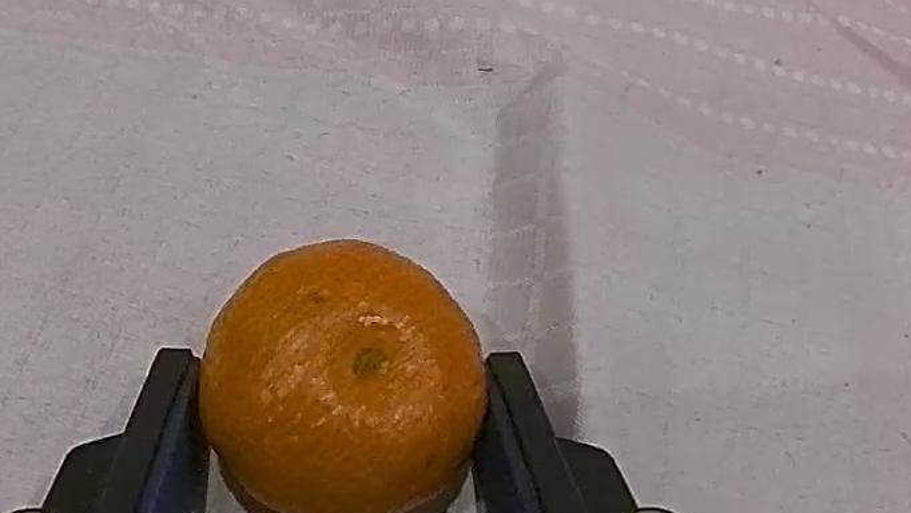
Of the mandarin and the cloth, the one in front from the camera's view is the mandarin.
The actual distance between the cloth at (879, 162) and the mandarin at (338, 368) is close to 13.4 cm.
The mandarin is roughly 3.6 cm across.
